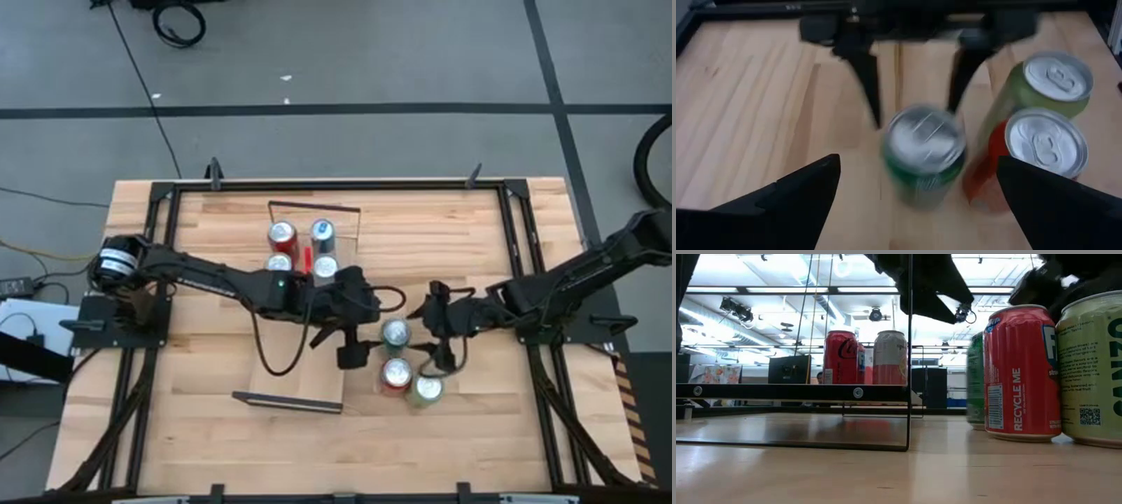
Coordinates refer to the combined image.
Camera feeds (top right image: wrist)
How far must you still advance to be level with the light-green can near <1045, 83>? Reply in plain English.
Moving straight along its axis, the tool tip reaches the level of the light-green can near <1045, 83> after 9.0 centimeters.
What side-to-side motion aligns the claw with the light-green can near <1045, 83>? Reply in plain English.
The side offset from the fingertips to the light-green can near <1045, 83> works out to 10.9 centimeters to the right.
